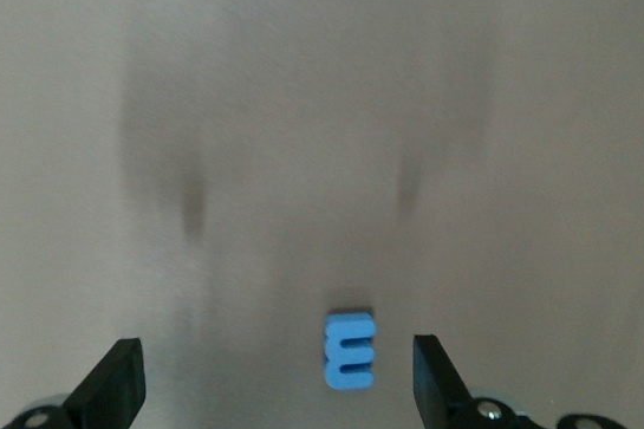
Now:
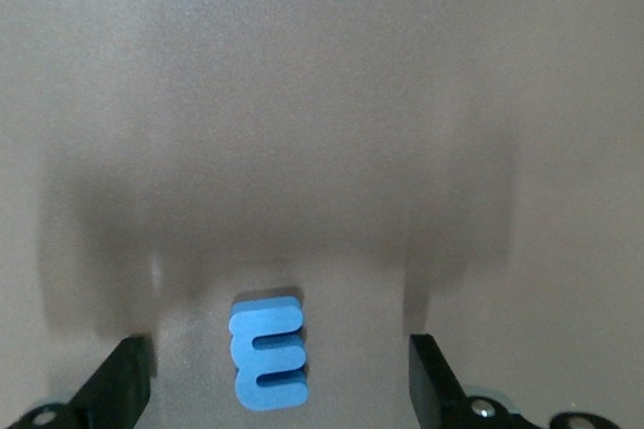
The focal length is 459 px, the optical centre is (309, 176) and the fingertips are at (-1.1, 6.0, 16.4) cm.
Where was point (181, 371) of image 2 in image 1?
[284, 356]
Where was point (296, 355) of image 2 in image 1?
[368, 353]
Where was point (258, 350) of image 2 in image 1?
[343, 348]
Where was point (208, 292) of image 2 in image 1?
[302, 302]
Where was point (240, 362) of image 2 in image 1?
[330, 355]
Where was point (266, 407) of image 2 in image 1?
[344, 387]
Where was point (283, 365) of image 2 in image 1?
[358, 359]
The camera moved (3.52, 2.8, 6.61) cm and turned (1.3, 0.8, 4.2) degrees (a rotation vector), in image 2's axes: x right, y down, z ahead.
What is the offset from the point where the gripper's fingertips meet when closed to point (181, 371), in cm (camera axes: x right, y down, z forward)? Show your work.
Same point in image 1: (284, 356)
Lens distortion: small
Corrected for the turn = (284, 356) rotated by (-1.3, -0.8, -4.2) degrees = (291, 370)
Shift in x = 291 - 181 = 110 px
Pixels from centre = 291 - 309 = -18 px
Depth = (focal length × move right - pixels from centre × move ahead) / shift = (459 × 3.52 - (-18) × 6.61) / 110 = (1615.68 - (-118.98)) / 110 = 1734.66 / 110 = 15.8 cm
Right of the camera = (x - centre x) × depth / focal length = (181 - 309) × 15.8 / 459 = -4.4 cm
Down from the camera = (y - centre y) × depth / focal length = (371 - 176) × 15.8 / 459 = 6.7 cm
From the fingertips = (right, down, depth) - fingertips = (-4.4, 6.7, 15.8) - (-1.1, 6.0, 16.4) = (-3.3, 0.7, -0.6) cm
If I closed now, would that point be between the fingertips? maybe
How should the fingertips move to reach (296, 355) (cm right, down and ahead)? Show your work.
Same point in image 1: (368, 353)
Lens distortion: small
Corrected for the turn = (368, 353) rotated by (-1.3, -0.8, -4.2) degrees = (375, 360)
Shift in x = 375 - 296 = 79 px
Pixels from centre = 375 - 309 = 66 px
Depth = (focal length × move right - pixels from centre × move ahead) / shift = (459 × 3.52 - 66 × 6.61) / 79 = (1615.68 - 436.26) / 79 = 1179.42 / 79 = 14.9 cm
Right of the camera = (x - centre x) × depth / focal length = (296 - 309) × 14.9 / 459 = -0.4 cm
Down from the camera = (y - centre y) × depth / focal length = (355 - 176) × 14.9 / 459 = 5.8 cm
From the fingertips = (right, down, depth) - fingertips = (-0.4, 5.8, 14.9) - (-1.1, 6.0, 16.4) = (0.7, -0.2, -1.5) cm
If I closed now, would that point be between the fingertips? yes
